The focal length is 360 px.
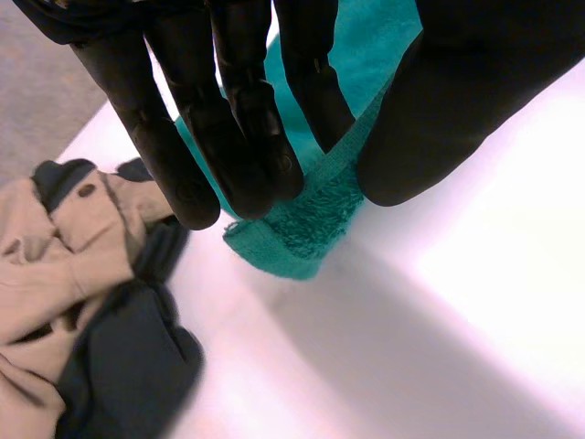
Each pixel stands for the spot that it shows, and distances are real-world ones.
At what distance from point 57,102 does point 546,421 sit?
0.75m

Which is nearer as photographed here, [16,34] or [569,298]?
[569,298]

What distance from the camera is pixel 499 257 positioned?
0.22 meters

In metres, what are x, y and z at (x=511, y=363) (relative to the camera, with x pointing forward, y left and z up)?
(0.201, -0.123, -0.080)

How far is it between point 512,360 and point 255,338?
0.17m

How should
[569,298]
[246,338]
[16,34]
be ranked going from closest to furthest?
[569,298] → [246,338] → [16,34]

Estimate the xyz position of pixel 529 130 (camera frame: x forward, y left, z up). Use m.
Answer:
(0.242, -0.161, 0.063)

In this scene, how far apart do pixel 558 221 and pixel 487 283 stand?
56mm

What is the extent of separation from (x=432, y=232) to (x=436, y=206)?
0.02m

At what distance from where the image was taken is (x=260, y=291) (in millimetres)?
287

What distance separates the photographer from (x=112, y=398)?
29.3 centimetres

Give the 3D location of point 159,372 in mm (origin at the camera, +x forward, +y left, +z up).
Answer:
(290, 109, -122)

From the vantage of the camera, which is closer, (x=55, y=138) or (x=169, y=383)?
(x=169, y=383)

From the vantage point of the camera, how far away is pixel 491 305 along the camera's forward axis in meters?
0.21

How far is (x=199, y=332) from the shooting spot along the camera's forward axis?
0.30m

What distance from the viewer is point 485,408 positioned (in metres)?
0.20

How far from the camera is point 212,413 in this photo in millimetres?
266

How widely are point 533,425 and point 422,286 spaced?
0.09m

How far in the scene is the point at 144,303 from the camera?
31.6 centimetres

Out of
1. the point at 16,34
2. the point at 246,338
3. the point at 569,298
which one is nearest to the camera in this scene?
the point at 569,298

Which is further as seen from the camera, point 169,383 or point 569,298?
point 169,383

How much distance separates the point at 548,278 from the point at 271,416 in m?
0.20

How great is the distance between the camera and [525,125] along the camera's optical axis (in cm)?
24.4
